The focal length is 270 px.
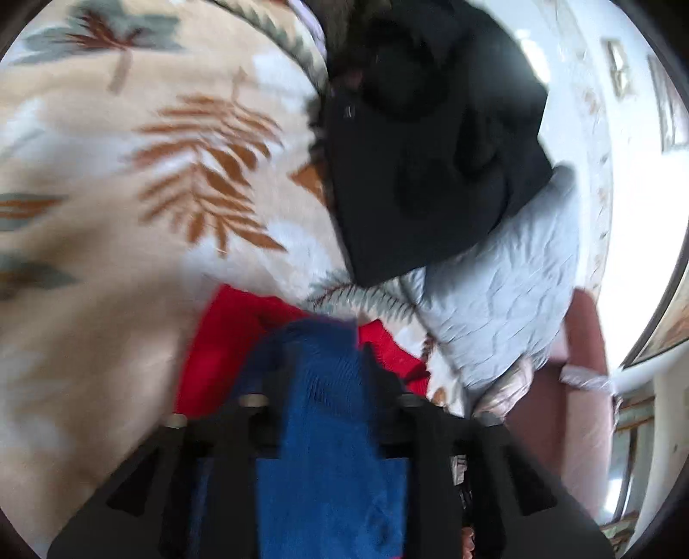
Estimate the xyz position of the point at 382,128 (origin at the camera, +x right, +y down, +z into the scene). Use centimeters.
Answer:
(4.8, -14.6, 22.1)

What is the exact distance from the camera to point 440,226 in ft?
0.812

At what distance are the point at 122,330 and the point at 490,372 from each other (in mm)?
652

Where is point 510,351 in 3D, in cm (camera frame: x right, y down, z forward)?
(40.0, 15.7, 48.2)

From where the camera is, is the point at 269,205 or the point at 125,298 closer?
the point at 125,298

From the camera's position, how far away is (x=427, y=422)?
71mm

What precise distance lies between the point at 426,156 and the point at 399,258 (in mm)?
106

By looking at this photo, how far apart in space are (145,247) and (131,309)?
3.4 centimetres

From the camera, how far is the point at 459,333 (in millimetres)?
382

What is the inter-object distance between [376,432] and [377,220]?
8.23 inches

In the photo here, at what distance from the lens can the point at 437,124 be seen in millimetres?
215

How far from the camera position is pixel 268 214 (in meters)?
0.195

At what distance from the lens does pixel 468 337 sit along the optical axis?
1.275ft

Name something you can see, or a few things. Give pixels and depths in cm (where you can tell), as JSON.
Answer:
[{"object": "leaf-patterned blanket", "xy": [129, 215], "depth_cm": 10.5}, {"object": "blue knit garment", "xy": [327, 430]}, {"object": "black garment", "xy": [430, 150], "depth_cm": 22.0}, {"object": "pale grey quilted cover", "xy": [495, 301], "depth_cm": 34.7}, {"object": "red garment", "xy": [224, 344], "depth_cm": 13.2}]

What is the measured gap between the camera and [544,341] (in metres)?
0.544

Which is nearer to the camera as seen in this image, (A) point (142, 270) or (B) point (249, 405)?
(B) point (249, 405)

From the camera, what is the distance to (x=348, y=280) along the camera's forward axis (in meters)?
0.263

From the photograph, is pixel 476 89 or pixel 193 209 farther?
pixel 476 89
